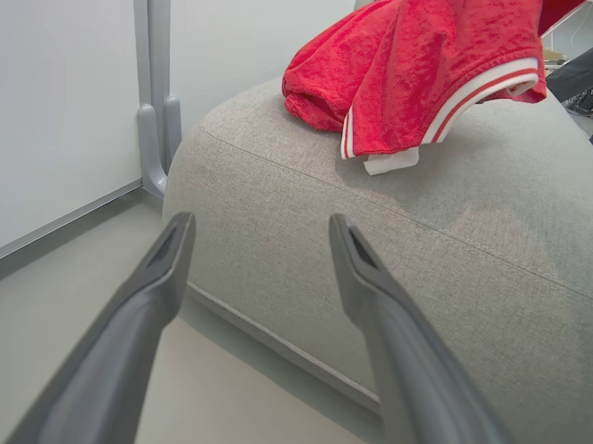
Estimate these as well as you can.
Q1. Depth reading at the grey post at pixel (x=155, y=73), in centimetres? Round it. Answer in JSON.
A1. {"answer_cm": 59}

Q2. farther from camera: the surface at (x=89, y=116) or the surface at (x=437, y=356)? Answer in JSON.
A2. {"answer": "surface at (x=89, y=116)"}

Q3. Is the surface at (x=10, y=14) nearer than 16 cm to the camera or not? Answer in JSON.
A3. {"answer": false}

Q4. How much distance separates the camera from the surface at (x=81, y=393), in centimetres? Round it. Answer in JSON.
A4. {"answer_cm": 5}

